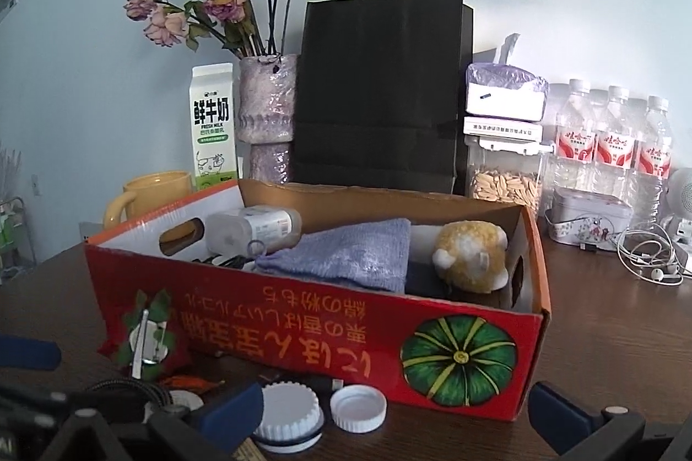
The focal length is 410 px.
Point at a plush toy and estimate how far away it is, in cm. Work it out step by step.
Position in the image: (468, 249)
Endpoints: (470, 221), (470, 291)
Apparent span = 291 - 221 = 70 px
Actual span ~ 5.2 cm
Distance = focal length * actual span / apparent span = 410 * 5.2 / 70 = 30.5 cm
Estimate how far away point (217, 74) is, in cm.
55.5
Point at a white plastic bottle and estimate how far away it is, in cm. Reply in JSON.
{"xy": [655, 147], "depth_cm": 49.0}
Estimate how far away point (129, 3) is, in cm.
48.0
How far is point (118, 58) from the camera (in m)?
0.770
